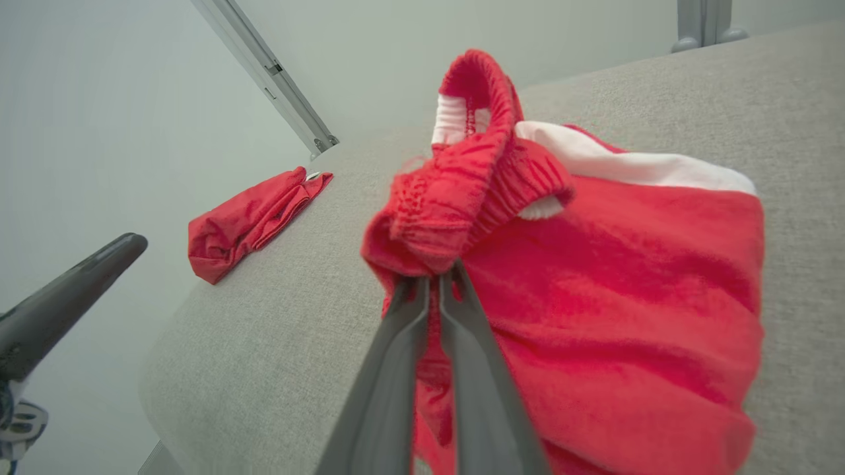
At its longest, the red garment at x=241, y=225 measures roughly 176 millimeters.
